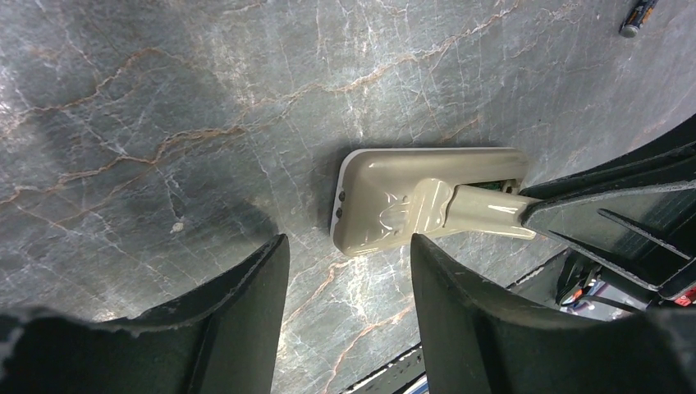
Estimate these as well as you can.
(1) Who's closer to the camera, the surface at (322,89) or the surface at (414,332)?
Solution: The surface at (322,89)
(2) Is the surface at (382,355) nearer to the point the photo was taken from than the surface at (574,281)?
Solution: Yes
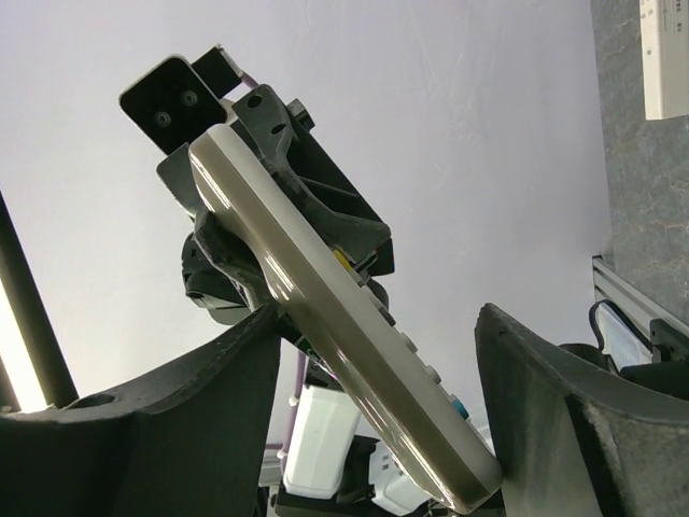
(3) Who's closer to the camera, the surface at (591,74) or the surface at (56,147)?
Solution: The surface at (591,74)
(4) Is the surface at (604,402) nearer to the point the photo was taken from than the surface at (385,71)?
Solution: Yes
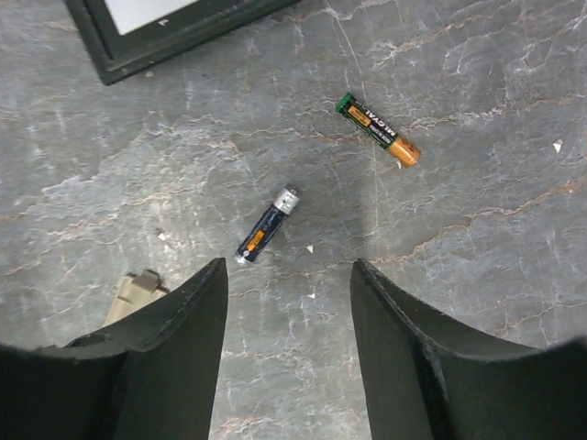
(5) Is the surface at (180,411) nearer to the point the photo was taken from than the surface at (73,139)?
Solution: Yes
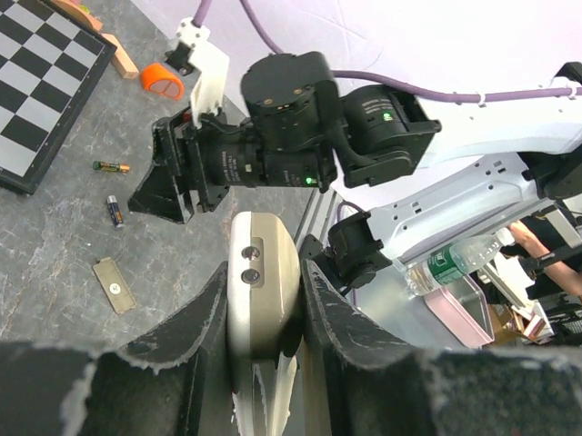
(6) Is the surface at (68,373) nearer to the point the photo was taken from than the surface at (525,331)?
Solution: Yes
